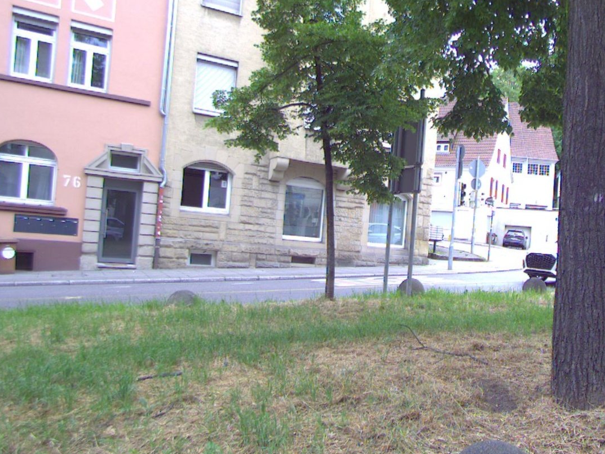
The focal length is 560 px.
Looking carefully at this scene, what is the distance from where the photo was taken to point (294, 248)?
19026mm

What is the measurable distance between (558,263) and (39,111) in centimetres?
1566

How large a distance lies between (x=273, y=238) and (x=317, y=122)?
10505mm

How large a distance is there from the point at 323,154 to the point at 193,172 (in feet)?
51.7

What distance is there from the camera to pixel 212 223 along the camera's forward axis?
59.5 ft

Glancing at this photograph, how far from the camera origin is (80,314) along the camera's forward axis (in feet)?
22.3

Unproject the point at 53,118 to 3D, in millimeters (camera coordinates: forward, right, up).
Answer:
(16385, -6802, 2885)

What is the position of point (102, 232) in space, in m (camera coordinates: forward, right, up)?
(17.19, -5.82, -0.17)

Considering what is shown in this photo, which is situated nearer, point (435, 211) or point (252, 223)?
point (252, 223)

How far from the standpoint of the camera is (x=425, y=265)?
63.1ft

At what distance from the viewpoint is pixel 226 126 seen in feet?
27.6

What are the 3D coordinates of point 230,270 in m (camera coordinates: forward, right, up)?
(16.26, -2.01, -1.20)

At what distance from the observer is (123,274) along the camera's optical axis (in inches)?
585

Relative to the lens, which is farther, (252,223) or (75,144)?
(252,223)

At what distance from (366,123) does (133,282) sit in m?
8.24

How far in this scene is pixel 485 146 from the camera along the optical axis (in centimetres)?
4611

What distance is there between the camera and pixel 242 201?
727 inches

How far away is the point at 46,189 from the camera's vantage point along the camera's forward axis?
16.7 meters

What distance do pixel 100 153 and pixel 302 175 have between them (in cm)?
640

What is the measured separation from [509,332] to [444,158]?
42842 millimetres

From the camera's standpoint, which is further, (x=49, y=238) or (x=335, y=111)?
(x=49, y=238)

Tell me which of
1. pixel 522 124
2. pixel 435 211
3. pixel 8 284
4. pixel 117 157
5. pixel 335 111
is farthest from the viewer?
pixel 435 211

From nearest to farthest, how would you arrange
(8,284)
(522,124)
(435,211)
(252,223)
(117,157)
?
1. (522,124)
2. (8,284)
3. (117,157)
4. (252,223)
5. (435,211)
